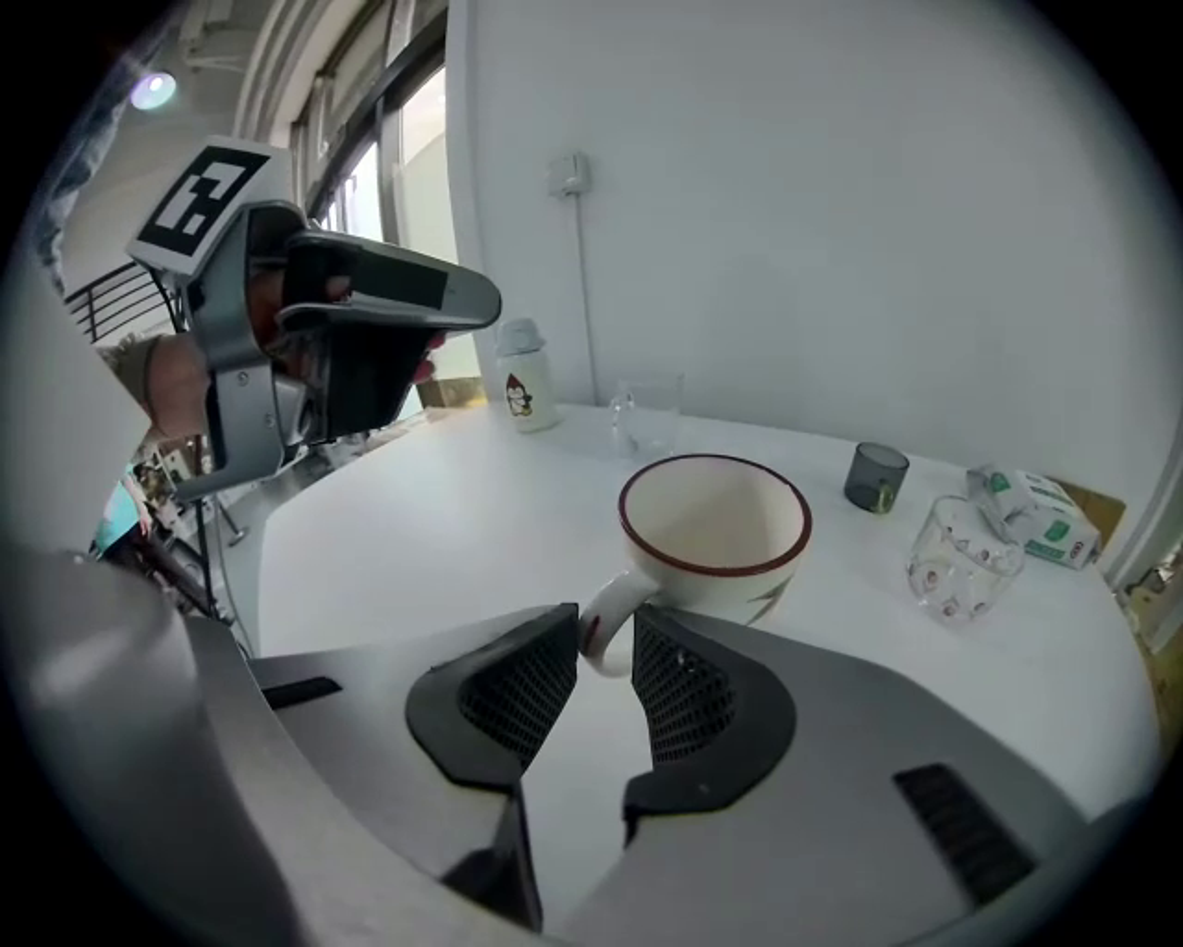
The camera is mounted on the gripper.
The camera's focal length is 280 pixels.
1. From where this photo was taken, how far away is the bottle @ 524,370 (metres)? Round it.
Around 0.42 m
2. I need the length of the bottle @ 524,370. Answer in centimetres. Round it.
Around 18 cm
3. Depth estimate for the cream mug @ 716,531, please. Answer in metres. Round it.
Around 0.13 m
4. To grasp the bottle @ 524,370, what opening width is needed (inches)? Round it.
Around 3 in
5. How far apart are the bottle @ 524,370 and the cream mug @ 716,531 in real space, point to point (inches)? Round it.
Around 15 in
